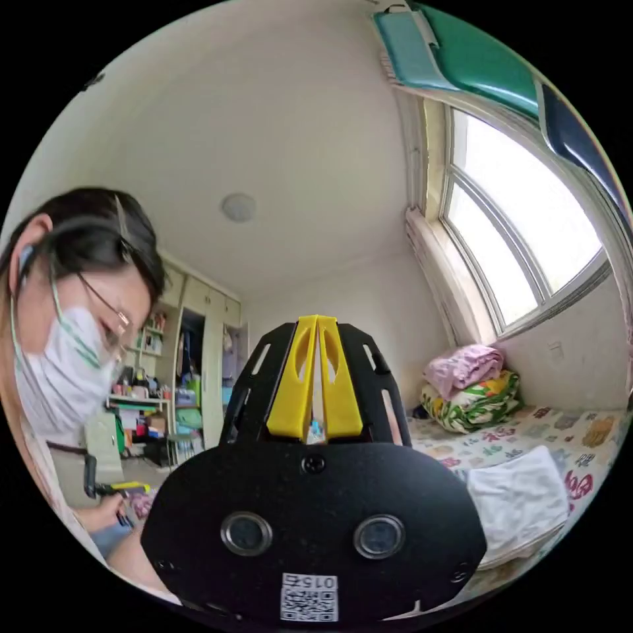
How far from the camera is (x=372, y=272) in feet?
11.880

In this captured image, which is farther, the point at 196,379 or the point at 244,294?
the point at 244,294

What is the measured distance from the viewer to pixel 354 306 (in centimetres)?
352.2

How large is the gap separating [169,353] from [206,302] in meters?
1.312

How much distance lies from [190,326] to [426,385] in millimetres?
4316

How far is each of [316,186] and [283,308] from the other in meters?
2.611

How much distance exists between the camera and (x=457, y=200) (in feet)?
5.634

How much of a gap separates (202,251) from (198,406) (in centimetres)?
290.4

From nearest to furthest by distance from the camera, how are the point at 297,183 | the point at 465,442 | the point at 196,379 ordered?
the point at 465,442 → the point at 297,183 → the point at 196,379

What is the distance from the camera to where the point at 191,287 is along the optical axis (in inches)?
127.66

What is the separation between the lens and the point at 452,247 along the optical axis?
2082 millimetres

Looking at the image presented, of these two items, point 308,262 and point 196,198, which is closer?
point 196,198

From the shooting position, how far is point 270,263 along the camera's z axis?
3.579 meters

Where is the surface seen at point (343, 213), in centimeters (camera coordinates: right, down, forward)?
(41.1, -173.2, 266.6)

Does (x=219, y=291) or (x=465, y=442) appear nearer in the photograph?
(x=465, y=442)

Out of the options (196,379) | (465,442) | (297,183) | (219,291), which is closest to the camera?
(465,442)

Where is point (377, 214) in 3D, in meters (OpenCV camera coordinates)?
(0.985, -1.777, 2.700)

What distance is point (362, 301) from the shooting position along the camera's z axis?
3.493 meters

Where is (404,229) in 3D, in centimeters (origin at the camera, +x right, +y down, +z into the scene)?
(160.3, -171.9, 298.8)

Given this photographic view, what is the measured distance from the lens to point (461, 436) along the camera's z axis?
113.3 centimetres

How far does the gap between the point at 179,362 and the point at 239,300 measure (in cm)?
227.6

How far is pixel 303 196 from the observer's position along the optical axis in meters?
2.344

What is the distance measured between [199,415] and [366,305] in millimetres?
3814
